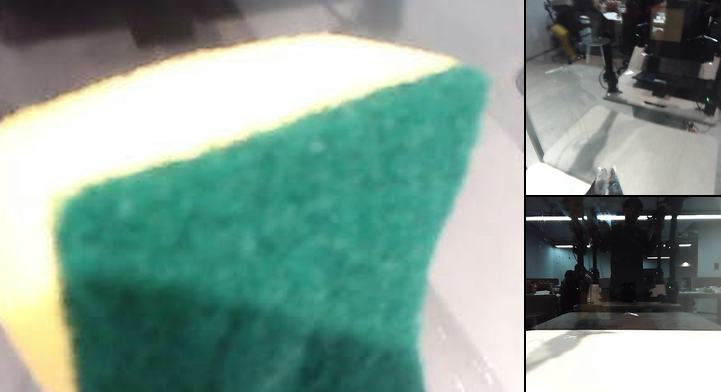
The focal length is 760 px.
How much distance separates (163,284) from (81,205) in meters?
0.01

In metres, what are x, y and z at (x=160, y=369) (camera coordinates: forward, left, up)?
(0.077, 0.010, -0.018)

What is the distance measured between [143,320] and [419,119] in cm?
3.8

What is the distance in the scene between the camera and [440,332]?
746 millimetres

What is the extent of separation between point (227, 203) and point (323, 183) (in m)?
0.01

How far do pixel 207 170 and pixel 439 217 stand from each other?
0.103 feet

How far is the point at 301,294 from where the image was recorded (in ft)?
0.28

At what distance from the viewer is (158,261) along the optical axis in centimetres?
7.5

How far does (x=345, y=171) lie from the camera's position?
0.08 m

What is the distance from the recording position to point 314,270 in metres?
0.09

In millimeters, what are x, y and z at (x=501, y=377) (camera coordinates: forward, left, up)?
(711, -224, -171)

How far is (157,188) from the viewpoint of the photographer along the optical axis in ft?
0.24

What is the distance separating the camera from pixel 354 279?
0.292 feet

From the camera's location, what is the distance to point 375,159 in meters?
0.09

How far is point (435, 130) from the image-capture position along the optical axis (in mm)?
87

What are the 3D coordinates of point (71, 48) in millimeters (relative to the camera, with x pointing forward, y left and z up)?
(1017, 253, 197)
